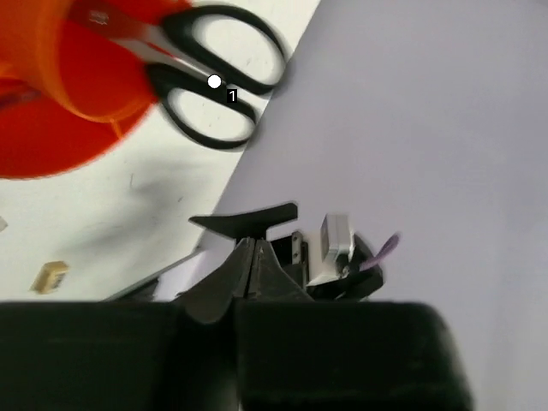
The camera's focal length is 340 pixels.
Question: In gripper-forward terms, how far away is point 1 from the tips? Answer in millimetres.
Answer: 77

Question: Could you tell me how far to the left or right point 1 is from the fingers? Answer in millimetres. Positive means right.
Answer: -22

